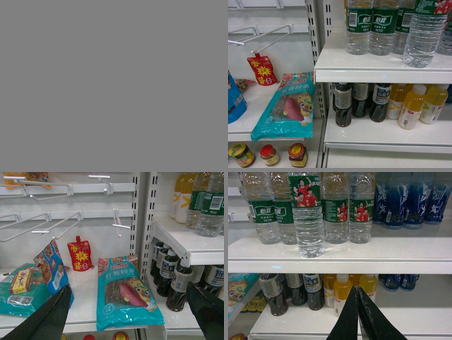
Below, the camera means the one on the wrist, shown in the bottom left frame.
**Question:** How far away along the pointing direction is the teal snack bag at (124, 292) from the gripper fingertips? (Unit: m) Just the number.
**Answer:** 0.281

